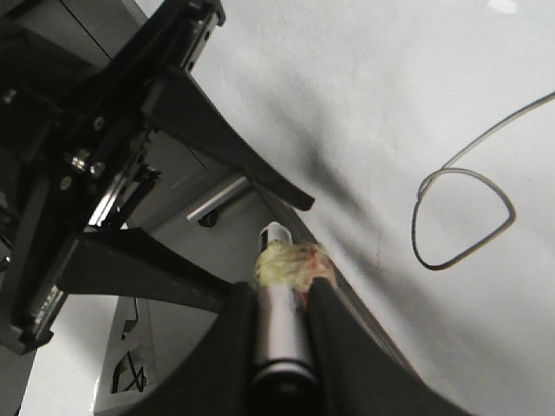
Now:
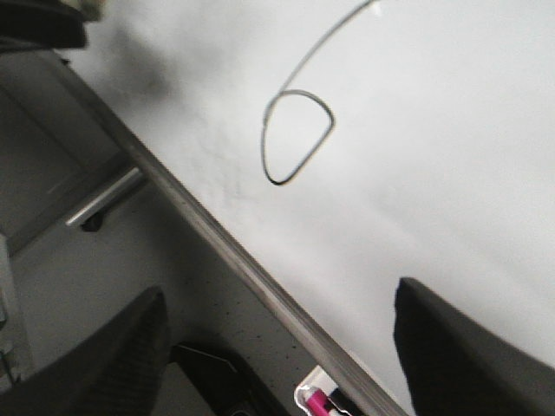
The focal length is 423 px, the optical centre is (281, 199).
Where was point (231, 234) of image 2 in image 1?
[366, 304]
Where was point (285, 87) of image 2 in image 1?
[450, 164]
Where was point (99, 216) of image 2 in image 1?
[214, 213]
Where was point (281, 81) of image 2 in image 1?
[447, 156]
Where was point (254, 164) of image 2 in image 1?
[401, 238]
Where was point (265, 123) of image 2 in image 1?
[420, 197]
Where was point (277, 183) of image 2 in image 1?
[429, 266]
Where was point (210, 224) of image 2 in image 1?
[341, 286]
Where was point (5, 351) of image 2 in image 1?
[133, 353]
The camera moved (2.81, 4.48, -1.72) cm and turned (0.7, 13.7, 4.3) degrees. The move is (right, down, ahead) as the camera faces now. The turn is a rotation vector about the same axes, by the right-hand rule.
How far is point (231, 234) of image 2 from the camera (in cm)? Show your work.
In image 1: (366, 304)
Lens distortion: small
Corrected for the turn = (366, 304) rotated by (-0.7, -13.7, -4.3) degrees = (272, 304)
Parallax in y = 304 - 234 = 70 px
Pixels from centre = 304 - 199 = 105 px
Depth = (focal length · move down - pixels from centre · move ahead) / parallax = (423 · 4.48 - 105 · (-1.72)) / 70 = (1895.04 - (-180.6)) / 70 = 2075.64 / 70 = 29.7 cm
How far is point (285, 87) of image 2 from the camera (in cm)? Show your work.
In image 1: (450, 164)
Lens distortion: small
Corrected for the turn = (450, 164) rotated by (-0.7, -13.7, -4.3) degrees = (338, 163)
Parallax in y = 163 - 87 = 76 px
Pixels from centre = 163 - 199 = -36 px
Depth = (focal length · move down - pixels from centre · move ahead) / parallax = (423 · 4.48 - (-36) · (-1.72)) / 76 = (1895.04 - 61.92) / 76 = 1833.12 / 76 = 24.1 cm
